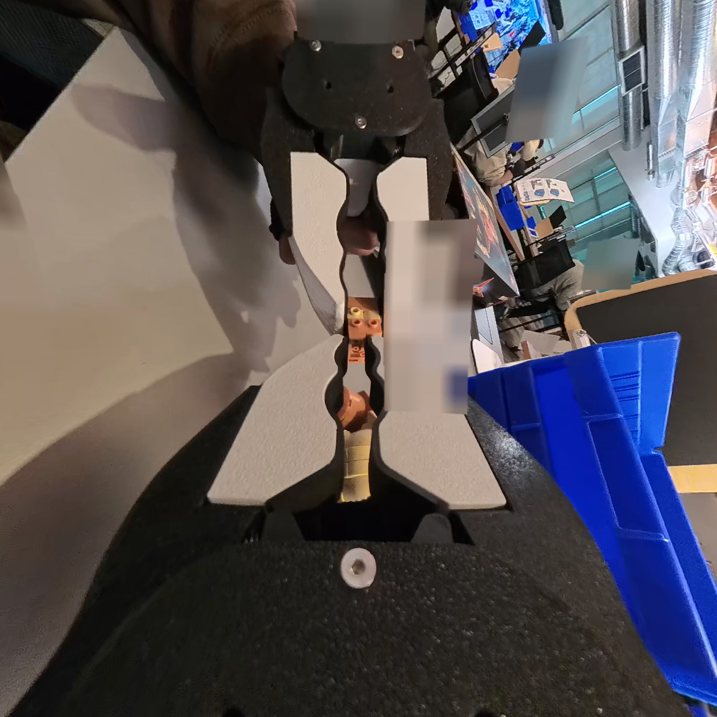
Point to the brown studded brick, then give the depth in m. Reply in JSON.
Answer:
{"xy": [362, 326], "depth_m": 0.145}

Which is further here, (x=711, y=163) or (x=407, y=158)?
(x=711, y=163)

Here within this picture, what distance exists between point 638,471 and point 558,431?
52mm

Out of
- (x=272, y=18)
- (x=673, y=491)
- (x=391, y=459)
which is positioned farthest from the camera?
(x=673, y=491)

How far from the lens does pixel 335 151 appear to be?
154 millimetres

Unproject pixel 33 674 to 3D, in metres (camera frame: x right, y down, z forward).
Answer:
(-0.114, 0.111, 0.106)

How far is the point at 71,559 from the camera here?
0.393ft

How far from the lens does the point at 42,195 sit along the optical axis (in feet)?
0.476

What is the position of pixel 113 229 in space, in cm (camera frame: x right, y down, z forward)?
(-13.4, -7.0, 16.5)

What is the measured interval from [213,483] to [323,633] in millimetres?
38

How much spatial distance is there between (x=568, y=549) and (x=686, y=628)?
0.189 metres

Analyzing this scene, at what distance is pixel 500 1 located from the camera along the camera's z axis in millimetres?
4178

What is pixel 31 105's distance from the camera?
25.6cm

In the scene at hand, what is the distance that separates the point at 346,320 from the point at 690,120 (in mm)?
7115

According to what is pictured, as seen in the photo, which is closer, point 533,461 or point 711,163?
point 533,461

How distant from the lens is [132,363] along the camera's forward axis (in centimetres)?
15.4

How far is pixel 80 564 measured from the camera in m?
0.122

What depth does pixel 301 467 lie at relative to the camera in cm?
7.0
